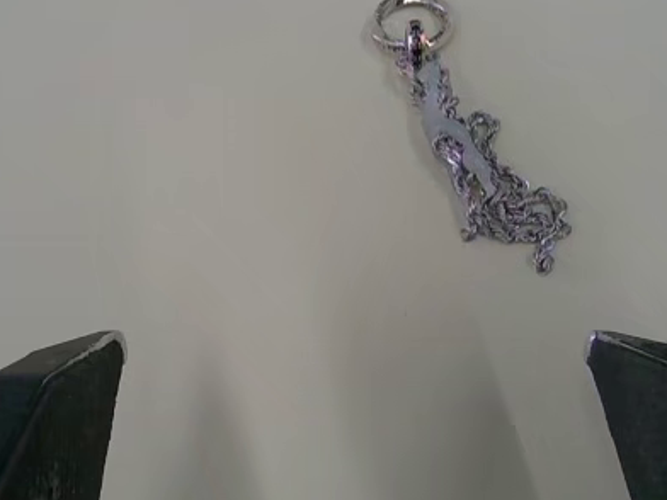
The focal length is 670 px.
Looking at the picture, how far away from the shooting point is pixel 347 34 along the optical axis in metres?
0.173

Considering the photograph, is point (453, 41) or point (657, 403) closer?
point (657, 403)

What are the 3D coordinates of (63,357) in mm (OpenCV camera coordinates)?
(-33, 13, 80)

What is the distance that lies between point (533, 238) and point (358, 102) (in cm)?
5.3

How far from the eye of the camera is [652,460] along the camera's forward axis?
8.3cm

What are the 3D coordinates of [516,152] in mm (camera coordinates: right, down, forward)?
(40, -21, 152)

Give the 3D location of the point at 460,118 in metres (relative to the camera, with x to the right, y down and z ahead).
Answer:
(0.028, -0.030, 0.155)

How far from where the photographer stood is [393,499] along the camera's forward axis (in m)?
0.121

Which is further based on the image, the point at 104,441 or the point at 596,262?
the point at 596,262

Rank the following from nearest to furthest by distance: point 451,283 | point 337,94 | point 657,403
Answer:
1. point 657,403
2. point 451,283
3. point 337,94

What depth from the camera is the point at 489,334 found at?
134mm

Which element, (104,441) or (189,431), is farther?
(189,431)

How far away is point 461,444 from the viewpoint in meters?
0.124

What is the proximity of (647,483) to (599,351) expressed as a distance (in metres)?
0.021

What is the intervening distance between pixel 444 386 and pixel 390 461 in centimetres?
1.8

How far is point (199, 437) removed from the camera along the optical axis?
12.9cm

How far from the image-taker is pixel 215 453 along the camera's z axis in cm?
12.8

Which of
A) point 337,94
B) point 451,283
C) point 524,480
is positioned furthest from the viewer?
point 337,94

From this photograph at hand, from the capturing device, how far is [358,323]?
0.451ft

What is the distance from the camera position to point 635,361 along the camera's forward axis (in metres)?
0.089

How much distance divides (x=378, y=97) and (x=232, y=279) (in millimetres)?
57
